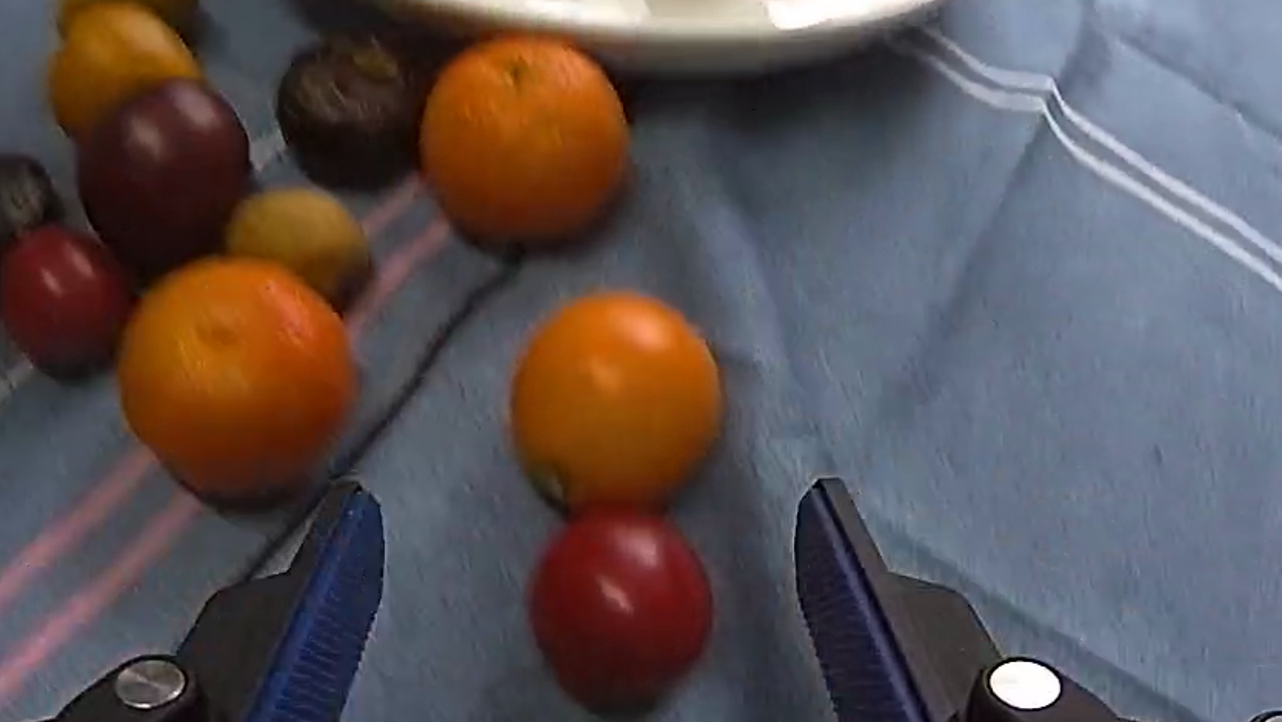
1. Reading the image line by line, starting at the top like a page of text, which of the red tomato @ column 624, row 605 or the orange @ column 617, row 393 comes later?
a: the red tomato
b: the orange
a
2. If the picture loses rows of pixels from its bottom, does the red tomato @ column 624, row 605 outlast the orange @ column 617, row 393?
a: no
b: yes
a
